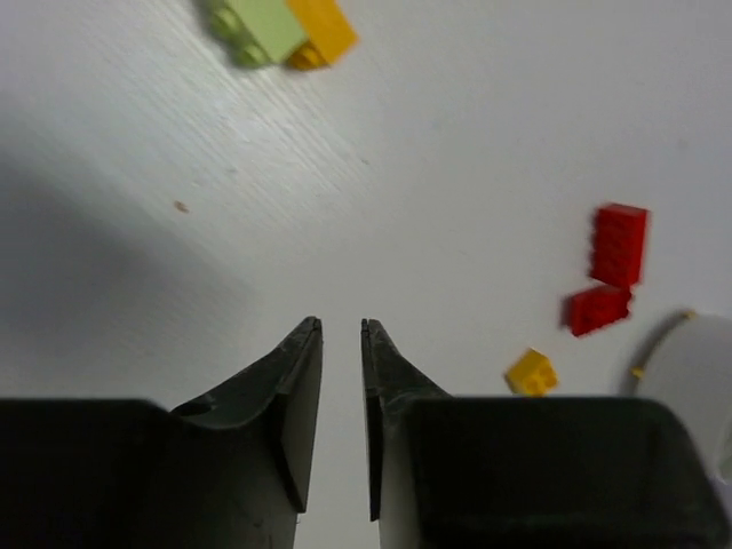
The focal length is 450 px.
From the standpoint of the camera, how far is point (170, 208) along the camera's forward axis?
21.7 cm

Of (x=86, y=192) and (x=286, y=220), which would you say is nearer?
(x=86, y=192)

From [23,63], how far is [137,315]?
0.384 ft

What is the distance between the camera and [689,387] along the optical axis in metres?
0.410

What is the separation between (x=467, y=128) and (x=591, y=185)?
0.443 ft

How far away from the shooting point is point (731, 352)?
40.2 centimetres

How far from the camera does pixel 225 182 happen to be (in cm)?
22.5

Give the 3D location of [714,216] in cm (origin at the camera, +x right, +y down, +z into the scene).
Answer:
(35.9, -6.2, 44.6)

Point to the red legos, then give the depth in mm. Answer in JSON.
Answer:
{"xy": [611, 269], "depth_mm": 363}

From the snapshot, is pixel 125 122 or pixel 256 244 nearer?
pixel 125 122

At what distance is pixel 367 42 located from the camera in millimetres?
234

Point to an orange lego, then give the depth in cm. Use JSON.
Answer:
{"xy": [325, 29], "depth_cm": 19.2}

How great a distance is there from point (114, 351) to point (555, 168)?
308 mm

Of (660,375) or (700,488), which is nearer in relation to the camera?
(700,488)

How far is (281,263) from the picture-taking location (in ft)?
0.828

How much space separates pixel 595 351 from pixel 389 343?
0.381 meters

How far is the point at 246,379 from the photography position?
0.092 m

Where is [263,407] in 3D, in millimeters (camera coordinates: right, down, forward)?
(-16, 22, 75)

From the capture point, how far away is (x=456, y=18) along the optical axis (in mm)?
252
